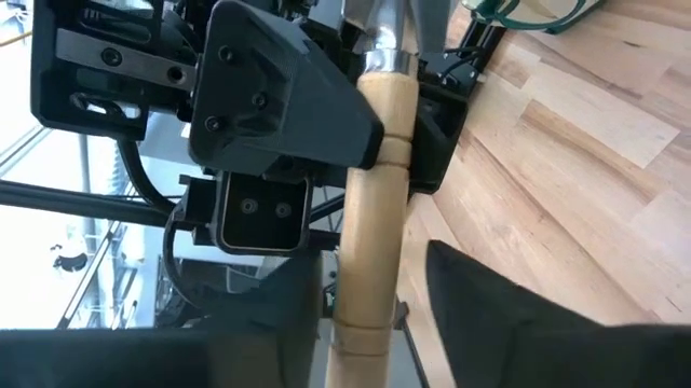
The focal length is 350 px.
3D dist the spot at pixel [75, 232] to the spot at pixel [486, 67] ... 467 centimetres
the spot at pixel [92, 130]-the spot at pixel [486, 67] closer to camera ... The spot at pixel [92, 130]
depth to the spot at pixel [568, 193] ... 39 centimetres
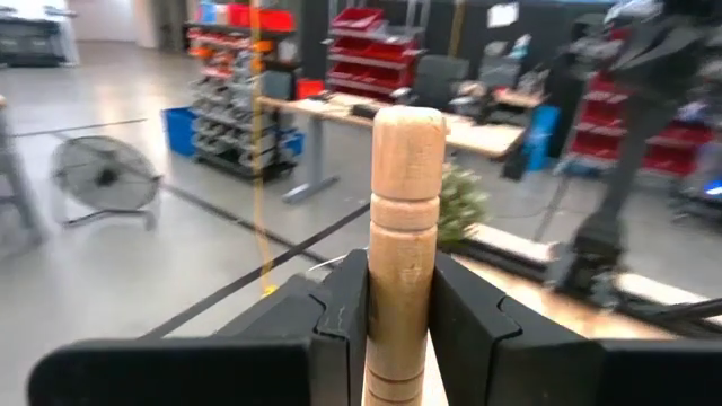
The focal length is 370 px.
3D dist the spot at pixel [534, 29] to the spot at pixel [477, 362] ... 516 centimetres
the spot at pixel [477, 362]-the spot at pixel [159, 234] closer to camera ... The spot at pixel [477, 362]
depth to the spot at pixel [663, 201] ... 370 centimetres
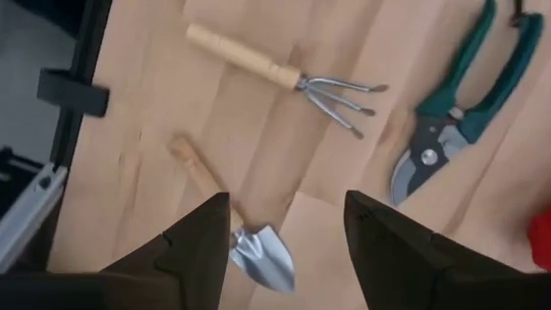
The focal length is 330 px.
3D dist the spot at pixel [64, 205] to the spot at pixel [148, 69] ... 15 centimetres
the spot at pixel [148, 69]-the spot at pixel [361, 233] closer to camera ... The spot at pixel [361, 233]
depth to the spot at pixel [89, 255] ... 30 centimetres
